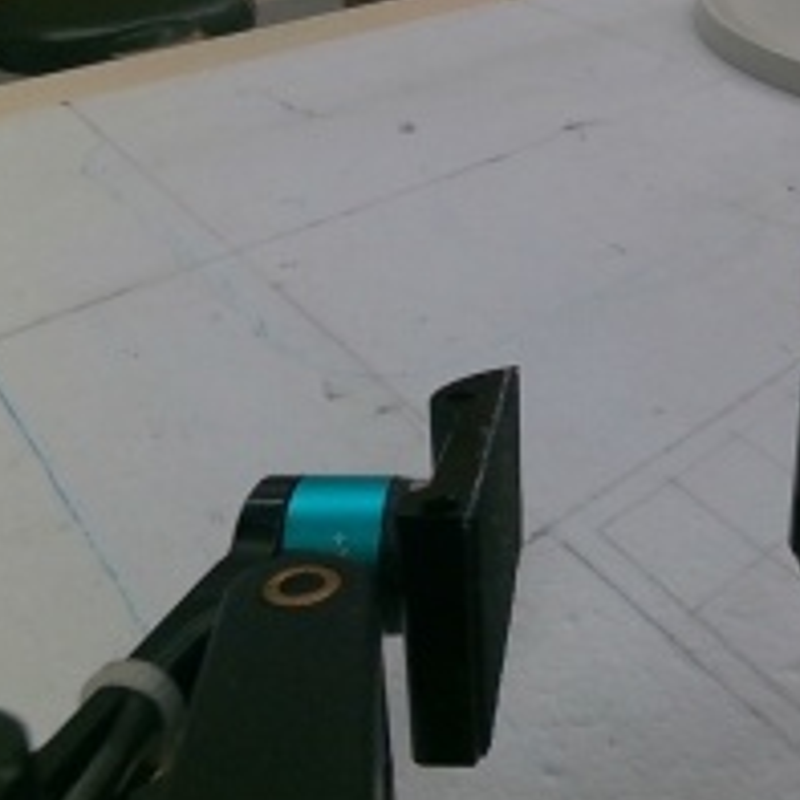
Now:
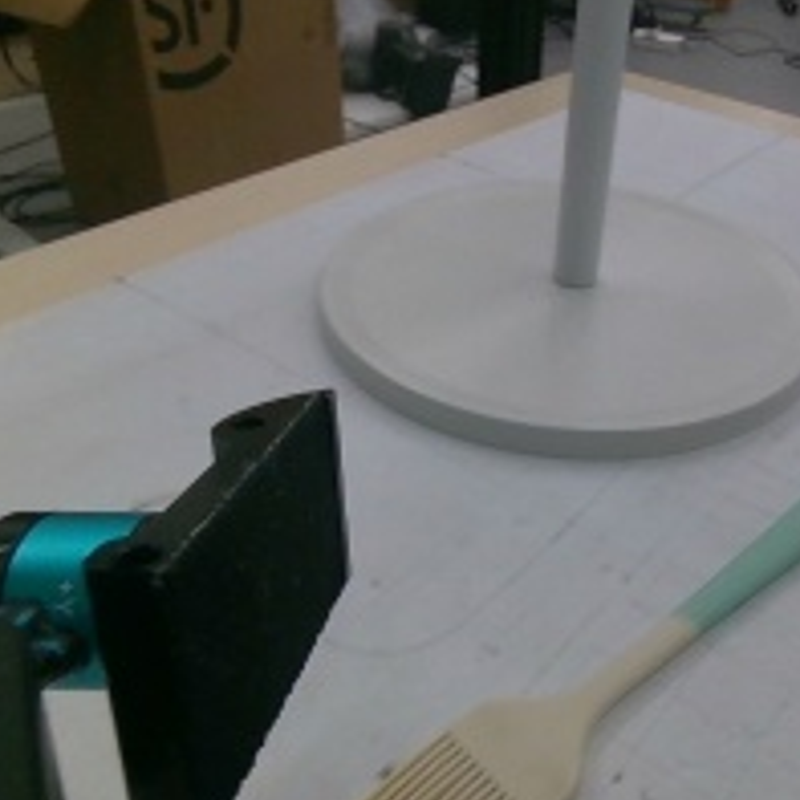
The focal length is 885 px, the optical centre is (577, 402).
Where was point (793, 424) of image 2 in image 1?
out of view
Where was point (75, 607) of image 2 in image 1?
on the gripper
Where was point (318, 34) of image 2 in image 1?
out of view
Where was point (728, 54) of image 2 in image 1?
out of view
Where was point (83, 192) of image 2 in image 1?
hidden
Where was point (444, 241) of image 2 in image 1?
out of view
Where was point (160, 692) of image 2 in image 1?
on the gripper
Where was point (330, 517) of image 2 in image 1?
on the gripper
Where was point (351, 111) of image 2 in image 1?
hidden
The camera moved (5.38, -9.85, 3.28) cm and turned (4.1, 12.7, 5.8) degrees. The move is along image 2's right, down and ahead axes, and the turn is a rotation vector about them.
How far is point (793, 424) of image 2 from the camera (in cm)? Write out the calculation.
Same point in image 1: out of view, so can't triangulate
Depth ≈ 32.2 cm
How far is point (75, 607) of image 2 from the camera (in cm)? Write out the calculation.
Same point in image 1: it moves with the camera, so can't triangulate
Depth ≈ 7.4 cm
